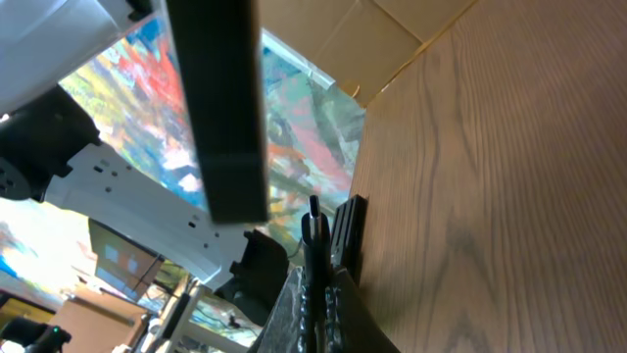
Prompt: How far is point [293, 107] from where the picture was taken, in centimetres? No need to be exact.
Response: about 93 cm

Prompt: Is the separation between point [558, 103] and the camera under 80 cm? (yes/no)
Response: yes

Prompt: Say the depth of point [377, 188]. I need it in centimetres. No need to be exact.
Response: about 54 cm

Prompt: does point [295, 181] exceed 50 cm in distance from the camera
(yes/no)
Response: yes

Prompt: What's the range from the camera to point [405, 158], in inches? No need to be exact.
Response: about 20 in

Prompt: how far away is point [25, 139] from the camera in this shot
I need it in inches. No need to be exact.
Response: about 11 in

